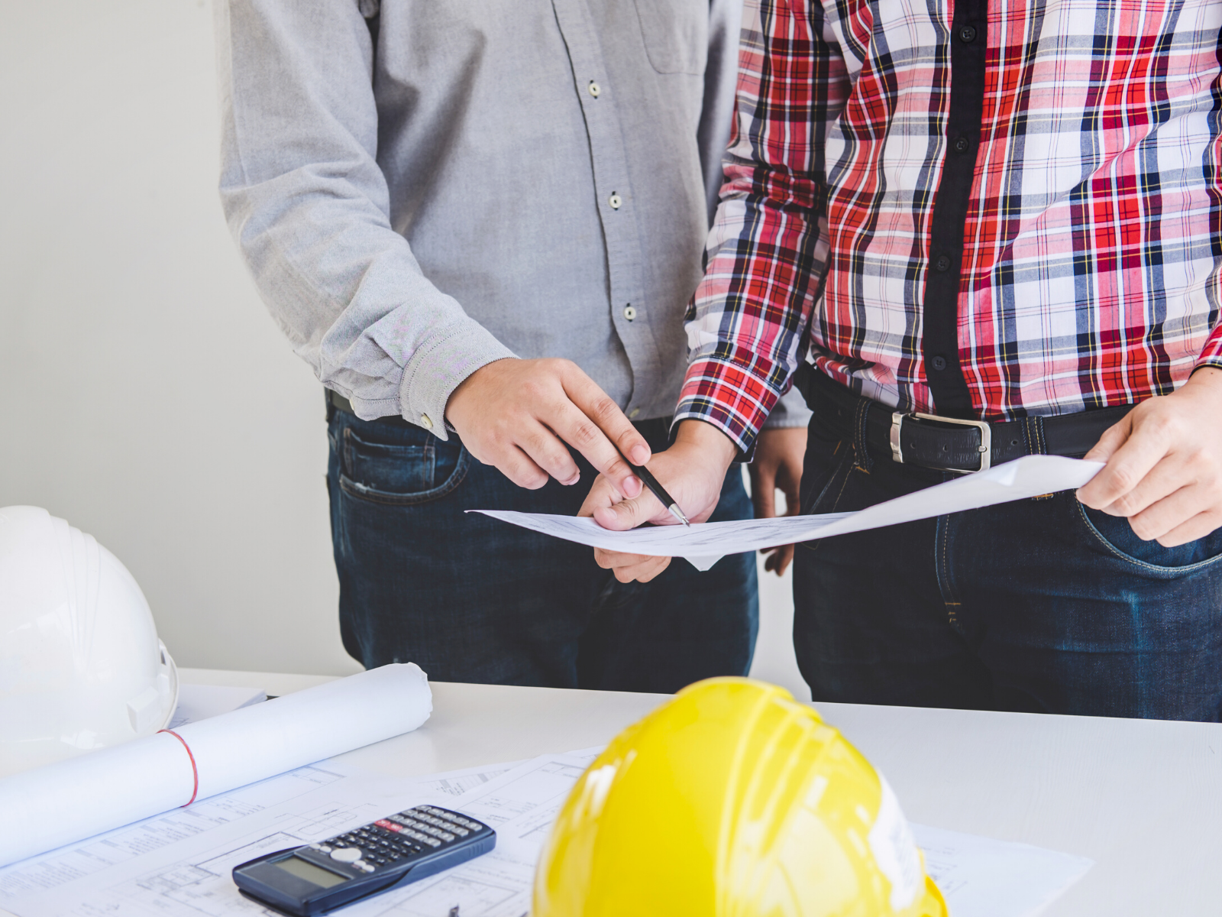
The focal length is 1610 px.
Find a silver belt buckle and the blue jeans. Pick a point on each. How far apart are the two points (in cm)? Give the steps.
Silver belt buckle: pixel (944, 419), depth ≈ 107.6 cm
Blue jeans: pixel (515, 576), depth ≈ 128.5 cm
Gap across the image ≈ 32.2 cm
Depth gap = 128.5 − 107.6 = 20.9 cm
Straight-line distance = √(gap across the image² + depth gap²) = √(32.2² + 20.9²) = 38.4 cm
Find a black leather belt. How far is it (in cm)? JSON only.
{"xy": [951, 432], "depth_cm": 106.6}
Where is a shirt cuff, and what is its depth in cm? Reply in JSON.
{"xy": [445, 371], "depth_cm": 110.1}
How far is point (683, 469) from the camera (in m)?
1.128
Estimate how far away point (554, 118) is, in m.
1.274
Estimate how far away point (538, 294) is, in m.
1.289
